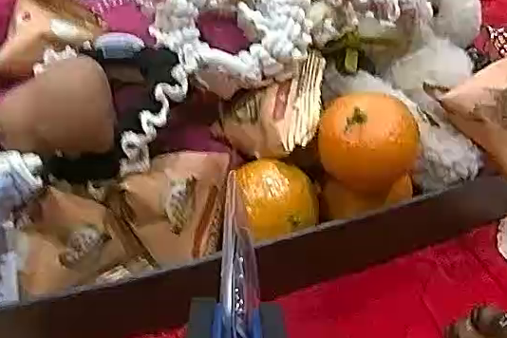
which direction does the black tray at pixel <89, 316> need to be dragged to reach the packet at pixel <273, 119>, right or left?
right

Does the packet exceed the width that fits between gripper fingers opened to 20 mm?
yes

I need the image direction: is the black tray at pixel <89, 316> up or down from the packet in this shot?
down

